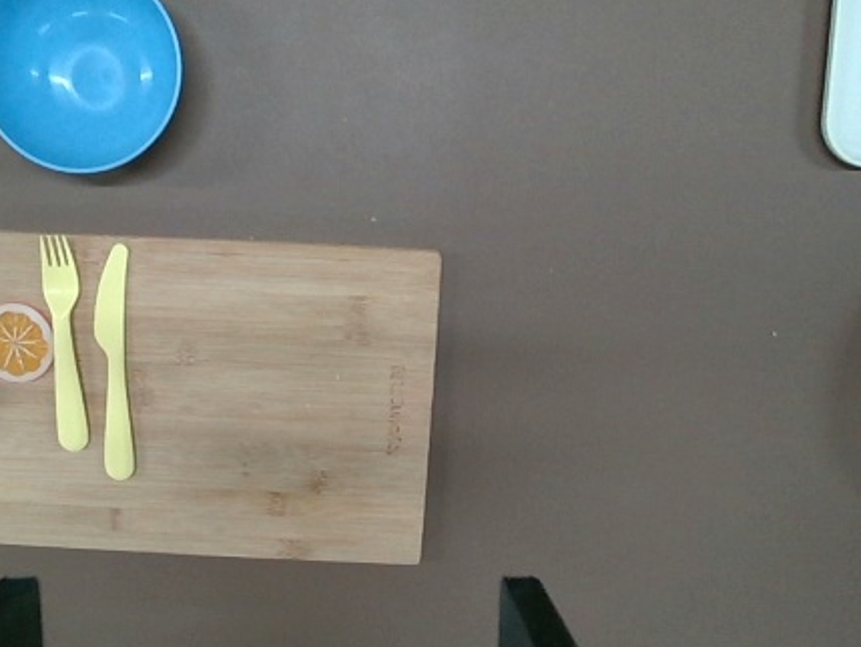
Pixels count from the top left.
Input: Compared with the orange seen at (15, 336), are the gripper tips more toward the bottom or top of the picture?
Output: The gripper tips are nearer the bottom of the picture than the orange seen at (15, 336).
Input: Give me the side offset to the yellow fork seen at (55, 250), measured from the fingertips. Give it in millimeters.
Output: Close to 178mm left.
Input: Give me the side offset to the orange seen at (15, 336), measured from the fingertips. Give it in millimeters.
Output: Close to 211mm left.
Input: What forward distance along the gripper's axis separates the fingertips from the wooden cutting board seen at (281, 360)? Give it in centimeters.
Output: Roughly 39.9cm.
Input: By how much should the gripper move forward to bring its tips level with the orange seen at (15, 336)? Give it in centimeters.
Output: Roughly 39.5cm.
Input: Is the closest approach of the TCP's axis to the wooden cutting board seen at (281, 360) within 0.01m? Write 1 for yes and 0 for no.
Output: 0
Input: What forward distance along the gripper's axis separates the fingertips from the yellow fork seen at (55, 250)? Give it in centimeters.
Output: 39.1cm in the pointing direction.
